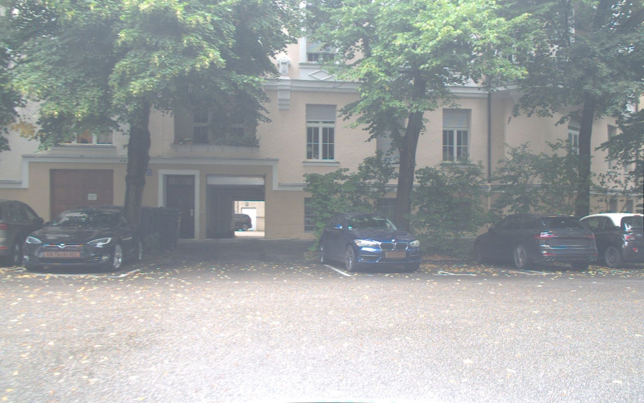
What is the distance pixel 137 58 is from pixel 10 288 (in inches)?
179

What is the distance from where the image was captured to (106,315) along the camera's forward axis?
7254mm

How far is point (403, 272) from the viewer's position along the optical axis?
501 inches

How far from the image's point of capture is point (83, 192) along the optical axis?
22138 mm

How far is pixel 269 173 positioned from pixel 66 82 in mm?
12370

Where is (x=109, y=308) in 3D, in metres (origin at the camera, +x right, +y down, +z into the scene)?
(-3.13, 1.51, 7.78)

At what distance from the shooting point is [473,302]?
8.40 metres

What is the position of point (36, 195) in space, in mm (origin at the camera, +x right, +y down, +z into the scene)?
(-11645, -103, 21713)

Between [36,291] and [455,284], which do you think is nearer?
[36,291]

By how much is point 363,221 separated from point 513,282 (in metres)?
5.86

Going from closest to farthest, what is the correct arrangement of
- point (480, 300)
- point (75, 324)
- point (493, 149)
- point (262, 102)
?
point (75, 324)
point (480, 300)
point (262, 102)
point (493, 149)

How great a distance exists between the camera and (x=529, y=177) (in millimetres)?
19577

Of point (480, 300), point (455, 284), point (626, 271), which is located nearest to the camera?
point (480, 300)

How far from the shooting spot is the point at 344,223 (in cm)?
1479

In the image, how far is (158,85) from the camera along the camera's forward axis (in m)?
9.92

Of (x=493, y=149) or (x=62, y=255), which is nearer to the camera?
(x=62, y=255)

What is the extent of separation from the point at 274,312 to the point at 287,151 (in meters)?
16.1

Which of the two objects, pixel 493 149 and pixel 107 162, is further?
pixel 493 149

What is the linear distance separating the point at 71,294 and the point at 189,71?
4283 millimetres

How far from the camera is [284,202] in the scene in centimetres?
2308

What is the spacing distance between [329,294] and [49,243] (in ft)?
20.7

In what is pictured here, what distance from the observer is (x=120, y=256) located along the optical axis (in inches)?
496

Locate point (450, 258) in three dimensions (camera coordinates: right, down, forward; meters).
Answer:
(3.93, 1.82, 17.25)
